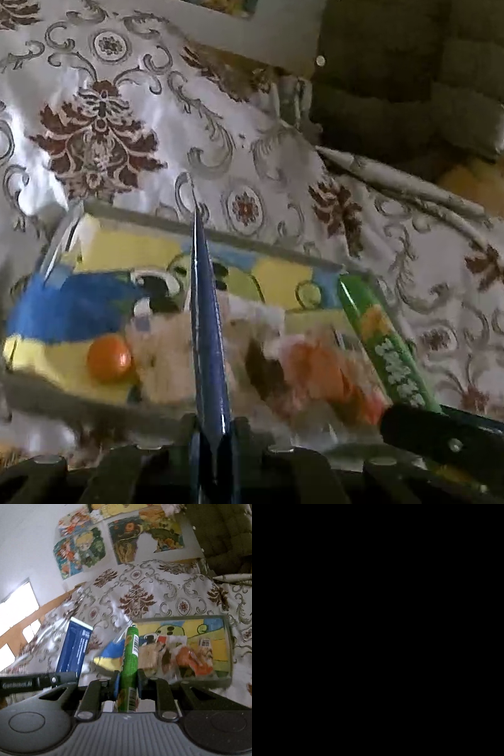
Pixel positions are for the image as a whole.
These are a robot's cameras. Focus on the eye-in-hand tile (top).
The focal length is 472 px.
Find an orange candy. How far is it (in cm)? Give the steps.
Pixel: (110, 360)
Edge pixels: (87, 365), (131, 354)
Size in the image = sqrt((131 - 87)^2 + (365 - 354)^2) = 45 px
Actual size: about 3.5 cm
Distance from the camera = focal length * actual size / size in the image = 472 * 3.5 / 45 = 36.7 cm
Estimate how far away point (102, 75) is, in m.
0.551
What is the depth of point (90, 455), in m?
0.299
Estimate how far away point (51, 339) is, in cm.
35.7
